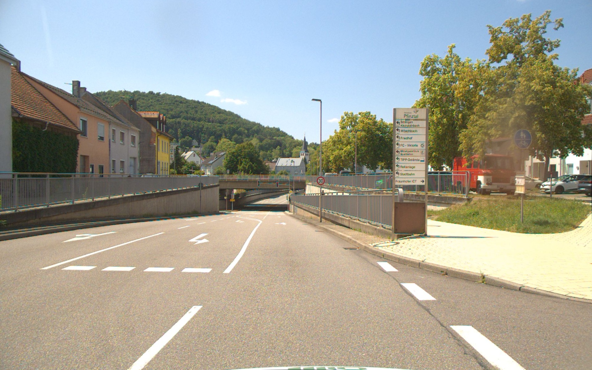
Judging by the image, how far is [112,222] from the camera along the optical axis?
957 inches

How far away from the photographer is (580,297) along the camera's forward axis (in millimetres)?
7240

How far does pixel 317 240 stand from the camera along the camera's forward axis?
17582 millimetres

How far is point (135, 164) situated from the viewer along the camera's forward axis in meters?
60.6

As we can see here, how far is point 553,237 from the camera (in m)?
13.4

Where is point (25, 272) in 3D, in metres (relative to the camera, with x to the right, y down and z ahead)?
(-4.99, 1.56, 9.03)

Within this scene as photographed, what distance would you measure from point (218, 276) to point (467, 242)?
696cm

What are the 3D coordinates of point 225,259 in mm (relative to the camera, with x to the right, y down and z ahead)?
(-1743, 1705, 11538)

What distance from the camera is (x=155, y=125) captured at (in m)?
73.8

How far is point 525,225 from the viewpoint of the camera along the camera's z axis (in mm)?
15243

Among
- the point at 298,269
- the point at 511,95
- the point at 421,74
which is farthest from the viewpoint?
the point at 421,74

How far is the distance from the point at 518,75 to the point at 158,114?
59196 millimetres

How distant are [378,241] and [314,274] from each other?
19.3 ft

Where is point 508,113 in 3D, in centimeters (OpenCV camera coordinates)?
(973, -305, 2330)

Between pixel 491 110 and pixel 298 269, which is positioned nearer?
pixel 298 269

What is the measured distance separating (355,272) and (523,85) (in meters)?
17.0

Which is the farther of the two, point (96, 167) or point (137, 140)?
point (137, 140)

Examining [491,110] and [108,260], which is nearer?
[108,260]

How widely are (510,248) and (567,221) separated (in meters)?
5.28

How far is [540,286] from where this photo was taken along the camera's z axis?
787 cm

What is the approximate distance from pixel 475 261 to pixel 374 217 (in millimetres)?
8935

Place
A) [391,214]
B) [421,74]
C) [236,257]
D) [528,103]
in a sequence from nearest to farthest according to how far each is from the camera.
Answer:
[236,257]
[391,214]
[528,103]
[421,74]

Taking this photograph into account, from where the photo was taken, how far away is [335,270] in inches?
396
